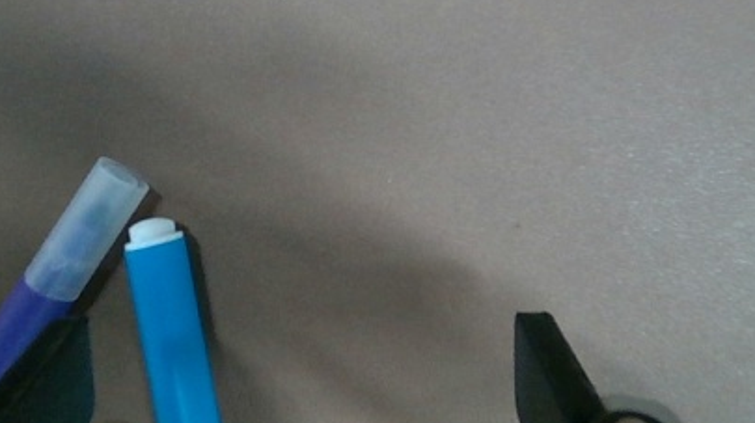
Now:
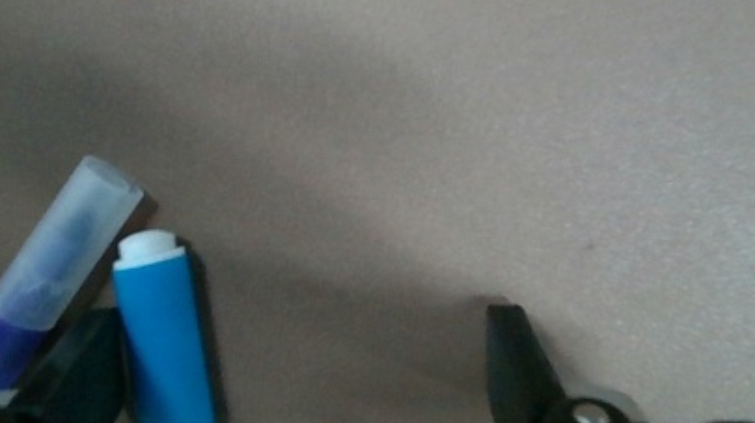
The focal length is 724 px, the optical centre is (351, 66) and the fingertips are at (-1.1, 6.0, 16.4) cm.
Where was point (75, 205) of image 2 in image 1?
[92, 199]
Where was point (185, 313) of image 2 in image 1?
[184, 285]
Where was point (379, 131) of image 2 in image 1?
[366, 125]
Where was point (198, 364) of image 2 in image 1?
[196, 324]
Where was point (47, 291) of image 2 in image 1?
[72, 269]
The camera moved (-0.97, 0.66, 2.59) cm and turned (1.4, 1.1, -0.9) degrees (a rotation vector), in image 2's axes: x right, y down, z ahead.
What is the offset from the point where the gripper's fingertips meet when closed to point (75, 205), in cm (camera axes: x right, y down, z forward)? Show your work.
Same point in image 1: (92, 199)
Lens distortion: small
With the camera's turn undone = (92, 199) rotated by (-1.4, -1.1, 0.9) degrees = (73, 214)
Parallax in y = 214 - 205 = 9 px, too small to triangulate
Estimated depth ≈ 14.9 cm
Right of the camera = (x - centre x) · depth / focal length = (75 - 351) · 14.9 / 724 = -5.7 cm
Down from the camera = (y - centre y) · depth / focal length = (205 - 66) · 14.9 / 724 = 2.9 cm
From the fingertips = (right, down, depth) - fingertips = (-5.7, 2.9, 14.9) - (-1.1, 6.0, 16.4) = (-4.6, -3.1, -1.5) cm
Is that point where the fingertips would close? no
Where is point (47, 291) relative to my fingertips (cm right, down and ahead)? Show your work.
Same point in image 1: (72, 269)
Lens distortion: small
With the camera's turn undone = (72, 269) rotated by (-1.4, -1.1, 0.9) degrees = (50, 285)
Parallax in y = 285 - 291 = -6 px, too small to triangulate
Estimated depth ≈ 14.7 cm
Right of the camera = (x - centre x) · depth / focal length = (47 - 351) · 14.7 / 724 = -6.2 cm
Down from the camera = (y - centre y) · depth / focal length = (291 - 66) · 14.7 / 724 = 4.6 cm
From the fingertips = (right, down, depth) - fingertips = (-6.2, 4.6, 14.7) - (-1.1, 6.0, 16.4) = (-5.1, -1.4, -1.7) cm
Is that point where the fingertips would close? no
